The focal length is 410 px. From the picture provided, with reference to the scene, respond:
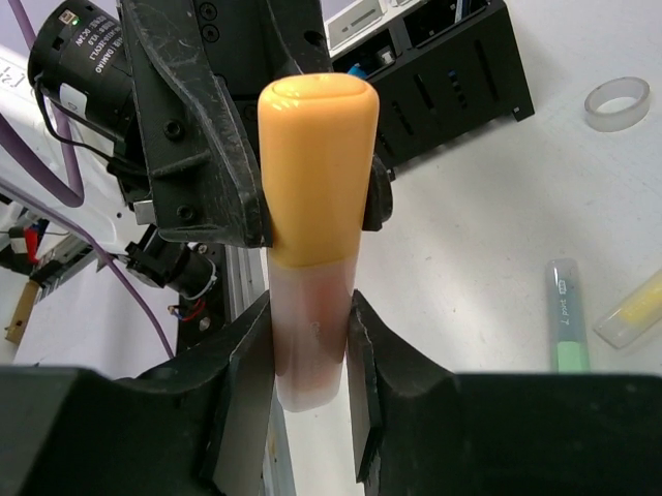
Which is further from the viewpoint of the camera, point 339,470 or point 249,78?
point 339,470

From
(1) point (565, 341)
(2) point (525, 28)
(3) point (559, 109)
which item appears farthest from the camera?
(2) point (525, 28)

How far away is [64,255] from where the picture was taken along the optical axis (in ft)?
3.208

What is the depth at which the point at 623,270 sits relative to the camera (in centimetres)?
31.2

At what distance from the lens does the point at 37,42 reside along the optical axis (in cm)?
19.1

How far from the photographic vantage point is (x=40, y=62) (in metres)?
0.195

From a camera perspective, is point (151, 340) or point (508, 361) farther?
point (151, 340)

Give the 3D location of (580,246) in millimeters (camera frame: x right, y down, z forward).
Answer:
(210, -6, 339)

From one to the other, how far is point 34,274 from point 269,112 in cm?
118.8

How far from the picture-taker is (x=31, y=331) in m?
0.896

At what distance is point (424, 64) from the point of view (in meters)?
0.392

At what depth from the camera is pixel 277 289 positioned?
0.105 m

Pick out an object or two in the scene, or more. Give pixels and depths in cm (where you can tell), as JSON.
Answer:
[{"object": "tape ring", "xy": [618, 100]}, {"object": "green marker", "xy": [564, 331], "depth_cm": 29.9}]

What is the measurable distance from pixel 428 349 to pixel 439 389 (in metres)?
0.349

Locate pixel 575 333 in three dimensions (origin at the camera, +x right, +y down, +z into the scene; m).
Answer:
(0.179, 0.058, 0.294)

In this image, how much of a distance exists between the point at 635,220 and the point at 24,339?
111.2 centimetres

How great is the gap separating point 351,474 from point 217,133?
81mm

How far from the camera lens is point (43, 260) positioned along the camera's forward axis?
1005 millimetres
